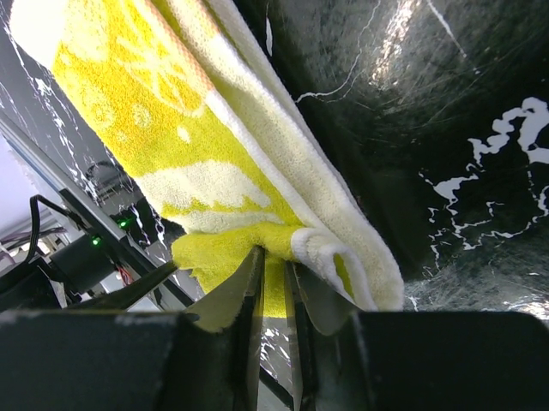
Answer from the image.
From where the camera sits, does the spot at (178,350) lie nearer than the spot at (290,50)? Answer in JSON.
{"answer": true}
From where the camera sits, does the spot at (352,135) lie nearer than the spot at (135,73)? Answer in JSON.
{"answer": true}
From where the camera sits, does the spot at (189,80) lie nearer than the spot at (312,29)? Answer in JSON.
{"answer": false}
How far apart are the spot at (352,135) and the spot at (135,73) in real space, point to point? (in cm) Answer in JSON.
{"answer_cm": 9}
